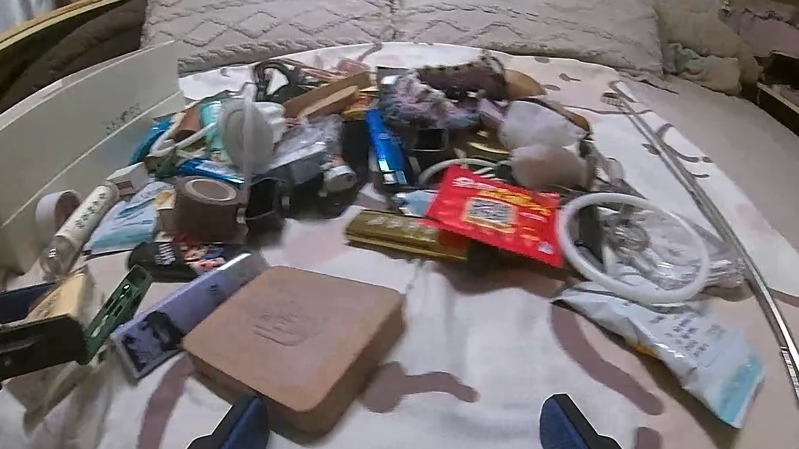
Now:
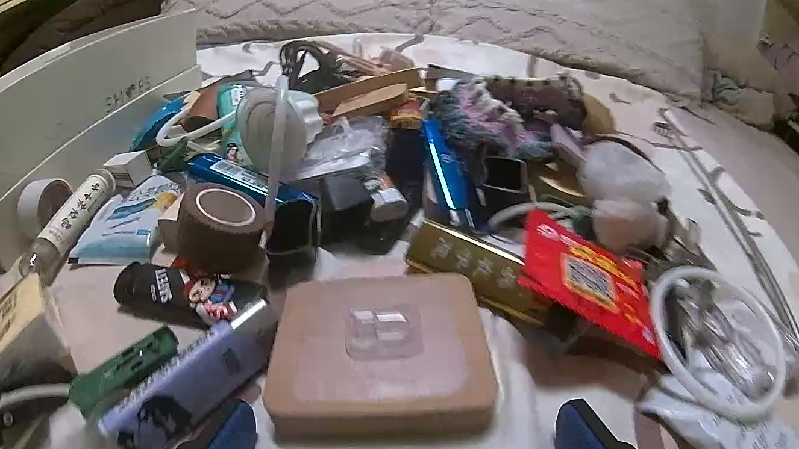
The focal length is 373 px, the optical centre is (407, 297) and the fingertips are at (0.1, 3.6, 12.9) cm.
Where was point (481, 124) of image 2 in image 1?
[411, 105]
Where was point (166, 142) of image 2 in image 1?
[159, 153]
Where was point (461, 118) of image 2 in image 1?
[395, 103]
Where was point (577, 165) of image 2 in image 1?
[497, 126]
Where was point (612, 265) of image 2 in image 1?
[524, 199]
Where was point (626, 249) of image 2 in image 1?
[545, 186]
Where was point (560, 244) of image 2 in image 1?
[471, 189]
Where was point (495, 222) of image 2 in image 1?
[423, 178]
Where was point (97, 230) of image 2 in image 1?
[107, 227]
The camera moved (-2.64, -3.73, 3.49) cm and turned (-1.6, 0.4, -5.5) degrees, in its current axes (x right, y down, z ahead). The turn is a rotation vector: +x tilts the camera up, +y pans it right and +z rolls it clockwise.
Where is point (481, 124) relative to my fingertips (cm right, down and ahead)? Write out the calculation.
In image 1: (411, 105)
Lens distortion: too large to triangulate
Estimated depth ≈ 18.5 cm
Right of the camera ≈ 4.1 cm
Down from the camera ≈ -9.5 cm
Offset = (right, down, depth) - fingertips = (4.1, -9.5, 18.5) - (0.1, 3.6, 12.9) = (4.0, -13.1, 5.6) cm
Is that point where the fingertips would close? no
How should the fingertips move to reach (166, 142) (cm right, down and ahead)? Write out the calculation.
In image 1: (159, 153)
Lens distortion: too large to triangulate
Estimated depth ≈ 19.4 cm
Right of the camera ≈ -16.0 cm
Down from the camera ≈ -10.3 cm
Offset = (right, down, depth) - fingertips = (-16.0, -10.3, 19.4) - (0.1, 3.6, 12.9) = (-16.1, -13.9, 6.5) cm
Is that point where the fingertips would close? no
